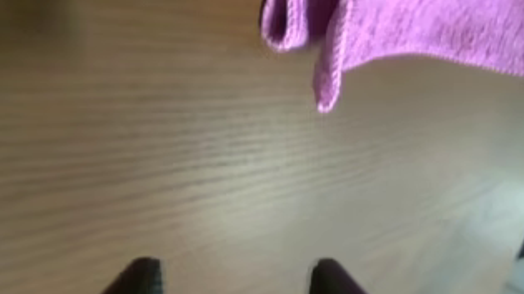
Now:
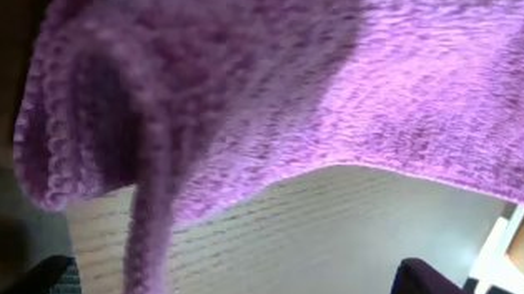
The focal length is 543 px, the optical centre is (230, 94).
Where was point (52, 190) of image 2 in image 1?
[287, 35]
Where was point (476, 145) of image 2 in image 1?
[509, 39]
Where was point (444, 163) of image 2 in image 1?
[486, 52]
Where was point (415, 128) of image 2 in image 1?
[463, 28]
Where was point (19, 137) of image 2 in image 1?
[266, 17]
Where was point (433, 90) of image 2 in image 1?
out of view
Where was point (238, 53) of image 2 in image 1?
out of view
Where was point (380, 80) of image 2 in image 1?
out of view
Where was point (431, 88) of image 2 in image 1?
out of view
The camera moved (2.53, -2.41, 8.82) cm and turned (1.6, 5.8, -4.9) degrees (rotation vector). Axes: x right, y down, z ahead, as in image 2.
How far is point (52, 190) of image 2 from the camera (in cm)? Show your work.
Same point in image 1: (287, 35)
Lens distortion: small
With the camera's turn undone = (287, 35) rotated by (-1.6, -5.8, 4.9) degrees = (236, 53)
Parallax in x = 236 − 52 = 184 px
Pixels from centre = 236 − 230 = 6 px
Depth = (focal length × move right − pixels from centre × move ahead) / parallax = (543 × 2.53 − 6 × 8.82) / 184 = (1373.79 − 52.92) / 184 = 1320.87 / 184 = 7.2 cm
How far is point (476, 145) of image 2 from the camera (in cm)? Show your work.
Same point in image 1: (509, 39)
Lens distortion: small
With the camera's turn undone = (509, 39) rotated by (-1.6, -5.8, 4.9) degrees = (445, 77)
Parallax in y = 77 − 145 = -68 px
Pixels from centre = 77 − 94 = -17 px
Depth = (focal length × move down − pixels from centre × move ahead) / parallax = (543 × (-2.41) − (-17) × 8.82) / (-68) = (-1308.63 − (-149.94)) / (-68) = -1158.69 / (-68) = 17.0 cm
